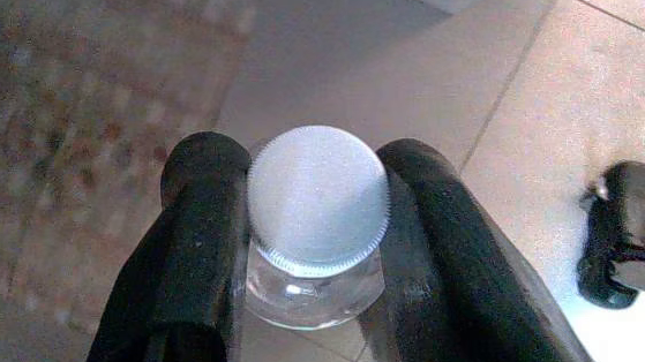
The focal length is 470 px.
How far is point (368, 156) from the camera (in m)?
0.090
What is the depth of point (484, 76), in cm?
65.5
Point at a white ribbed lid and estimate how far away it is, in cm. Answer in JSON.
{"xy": [317, 182], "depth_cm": 8.8}
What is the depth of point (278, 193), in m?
0.087
